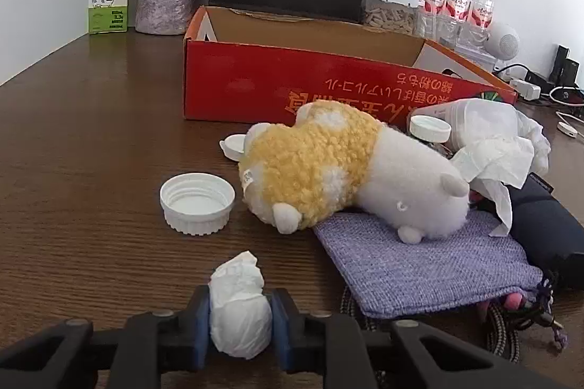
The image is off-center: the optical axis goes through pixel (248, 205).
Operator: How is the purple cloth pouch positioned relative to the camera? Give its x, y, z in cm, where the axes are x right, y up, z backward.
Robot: 8.7, -3.1, -17.7
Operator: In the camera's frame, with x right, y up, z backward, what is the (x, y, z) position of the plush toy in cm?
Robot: 6.1, 1.1, -21.4
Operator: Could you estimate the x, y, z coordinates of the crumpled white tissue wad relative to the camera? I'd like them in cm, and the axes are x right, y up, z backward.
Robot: -0.2, -3.8, -13.1
